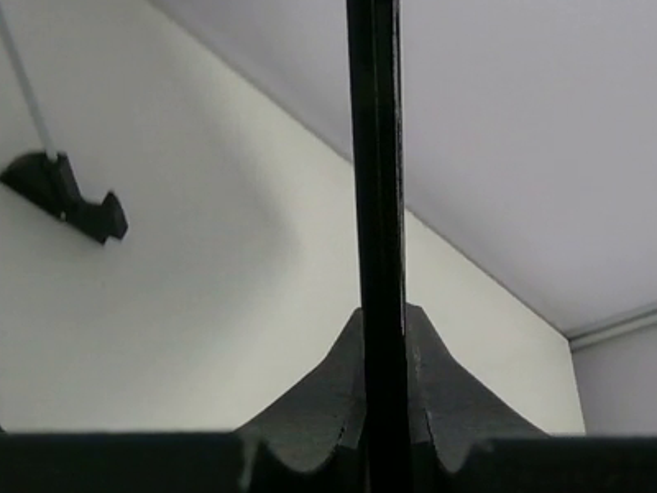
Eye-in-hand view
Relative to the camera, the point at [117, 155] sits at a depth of 47 cm.
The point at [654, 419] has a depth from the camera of 93 cm.
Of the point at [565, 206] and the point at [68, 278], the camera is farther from the point at [565, 206].
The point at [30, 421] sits 35 cm from the camera.
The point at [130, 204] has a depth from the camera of 46 cm.
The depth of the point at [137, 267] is 44 cm.
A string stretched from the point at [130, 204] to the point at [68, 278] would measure 8 cm.
